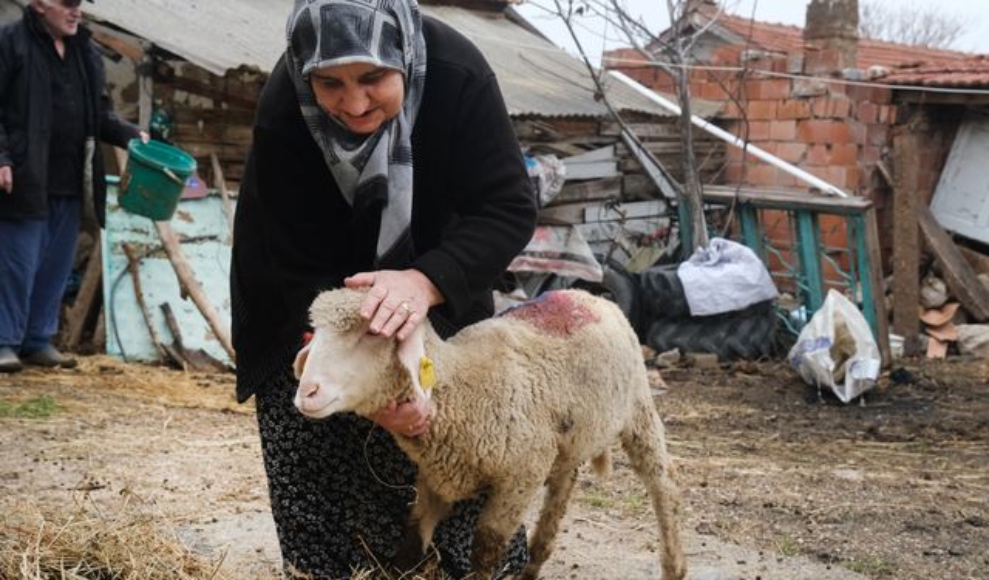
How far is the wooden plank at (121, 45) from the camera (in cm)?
882.0
